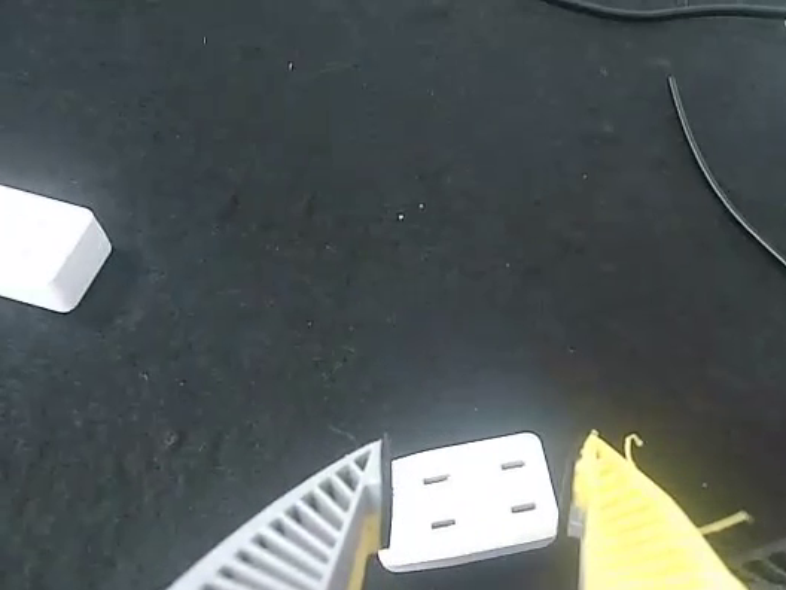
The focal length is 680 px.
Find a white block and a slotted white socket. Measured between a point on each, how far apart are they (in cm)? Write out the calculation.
White block: at (52, 242), depth ≈ 20.2 cm
Slotted white socket: at (477, 499), depth ≈ 17.7 cm
Offset in the image plane ≈ 14.4 cm
Depth offset = 20.2 − 17.7 = 2.5 cm
Total distance = √(offset in the image plane² + depth offset²) = √(14.4² + 2.5²) = 14.6 cm
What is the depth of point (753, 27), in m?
0.310
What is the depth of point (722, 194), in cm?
25.9
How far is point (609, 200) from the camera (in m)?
0.256
